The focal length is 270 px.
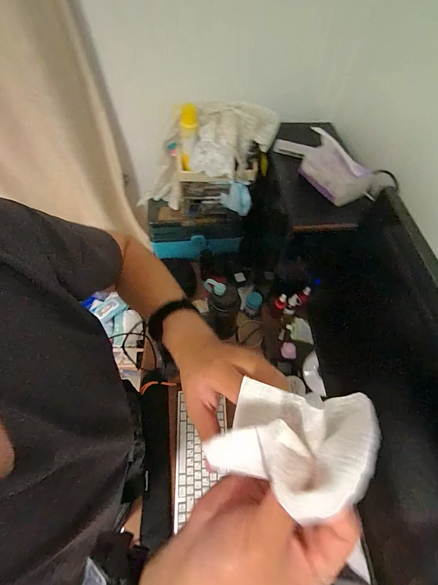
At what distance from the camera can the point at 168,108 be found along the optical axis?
0.70 m

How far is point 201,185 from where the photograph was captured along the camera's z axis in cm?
78.3

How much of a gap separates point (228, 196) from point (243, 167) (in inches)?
3.44

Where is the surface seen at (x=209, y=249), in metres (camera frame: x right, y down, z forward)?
(-0.032, -0.146, 0.933)

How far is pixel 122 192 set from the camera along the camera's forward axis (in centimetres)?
92.5

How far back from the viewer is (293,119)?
77.6 centimetres

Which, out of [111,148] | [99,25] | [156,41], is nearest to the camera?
[156,41]

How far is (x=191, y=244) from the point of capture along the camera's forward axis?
3.053 feet

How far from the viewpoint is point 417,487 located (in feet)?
2.20

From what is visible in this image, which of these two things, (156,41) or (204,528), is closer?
(204,528)

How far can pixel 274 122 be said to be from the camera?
0.69 meters

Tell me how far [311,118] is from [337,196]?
317 millimetres

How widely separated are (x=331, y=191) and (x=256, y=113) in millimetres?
276

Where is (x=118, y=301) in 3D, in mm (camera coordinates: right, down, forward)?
(-395, 37, 1077)

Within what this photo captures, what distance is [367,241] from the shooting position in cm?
69.7

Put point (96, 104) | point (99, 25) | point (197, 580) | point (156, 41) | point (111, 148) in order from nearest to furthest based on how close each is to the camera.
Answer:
point (197, 580)
point (156, 41)
point (99, 25)
point (96, 104)
point (111, 148)

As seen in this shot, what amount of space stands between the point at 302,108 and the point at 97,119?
0.57 m

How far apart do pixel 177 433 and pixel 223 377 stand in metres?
0.58

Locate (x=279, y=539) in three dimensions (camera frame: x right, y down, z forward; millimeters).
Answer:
(36, 146, 163)

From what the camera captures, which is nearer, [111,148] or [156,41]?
[156,41]

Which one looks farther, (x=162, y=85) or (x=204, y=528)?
(x=162, y=85)

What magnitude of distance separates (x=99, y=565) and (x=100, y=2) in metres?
0.91

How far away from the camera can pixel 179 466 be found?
674 millimetres
